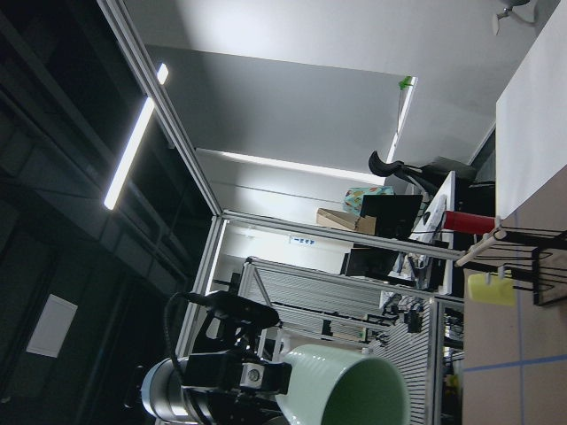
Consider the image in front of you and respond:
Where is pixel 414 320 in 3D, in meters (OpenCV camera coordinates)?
(0.673, 0.563, 2.108)

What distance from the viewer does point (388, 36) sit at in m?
2.993

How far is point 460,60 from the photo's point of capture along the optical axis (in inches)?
119.38

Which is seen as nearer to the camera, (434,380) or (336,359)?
(336,359)

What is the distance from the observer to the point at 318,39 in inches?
124.03

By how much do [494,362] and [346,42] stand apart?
264.9 centimetres

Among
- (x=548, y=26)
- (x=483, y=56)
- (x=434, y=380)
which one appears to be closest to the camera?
(x=548, y=26)

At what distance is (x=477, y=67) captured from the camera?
3.053m

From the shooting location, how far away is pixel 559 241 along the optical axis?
72.0 centimetres

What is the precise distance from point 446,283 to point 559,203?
1214 mm

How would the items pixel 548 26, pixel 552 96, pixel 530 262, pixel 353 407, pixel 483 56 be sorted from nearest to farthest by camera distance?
pixel 353 407
pixel 530 262
pixel 552 96
pixel 548 26
pixel 483 56

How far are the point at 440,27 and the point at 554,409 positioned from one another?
8.843 feet

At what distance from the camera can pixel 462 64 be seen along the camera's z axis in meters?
3.052

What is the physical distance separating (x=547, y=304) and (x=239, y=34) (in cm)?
305.8

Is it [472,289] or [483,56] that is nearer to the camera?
[472,289]

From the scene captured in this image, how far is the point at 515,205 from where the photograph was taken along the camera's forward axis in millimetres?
1339

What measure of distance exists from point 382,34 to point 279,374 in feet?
10.185

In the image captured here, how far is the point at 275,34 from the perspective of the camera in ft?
10.525

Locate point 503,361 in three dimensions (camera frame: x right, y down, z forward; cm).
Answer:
(55.5, 38.0, 102.8)

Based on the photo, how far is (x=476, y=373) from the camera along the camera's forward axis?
47.15 inches

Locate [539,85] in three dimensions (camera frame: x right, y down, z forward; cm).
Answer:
(81.8, -40.1, 129.9)

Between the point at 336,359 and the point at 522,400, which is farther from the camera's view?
the point at 522,400

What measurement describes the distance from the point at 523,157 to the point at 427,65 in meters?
2.060
